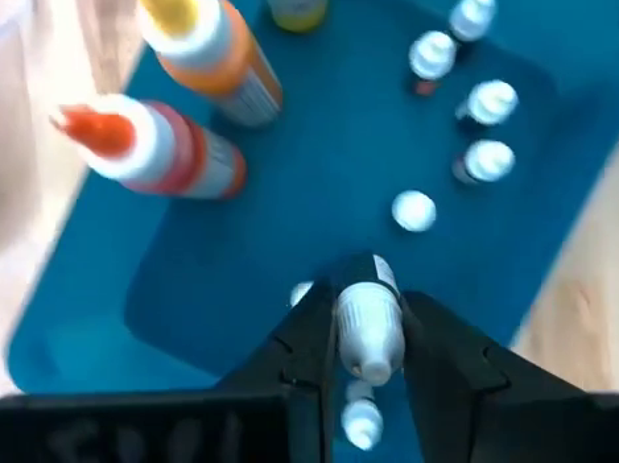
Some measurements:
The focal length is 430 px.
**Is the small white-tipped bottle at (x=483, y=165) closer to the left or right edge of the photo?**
right

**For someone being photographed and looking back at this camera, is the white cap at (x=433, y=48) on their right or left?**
left

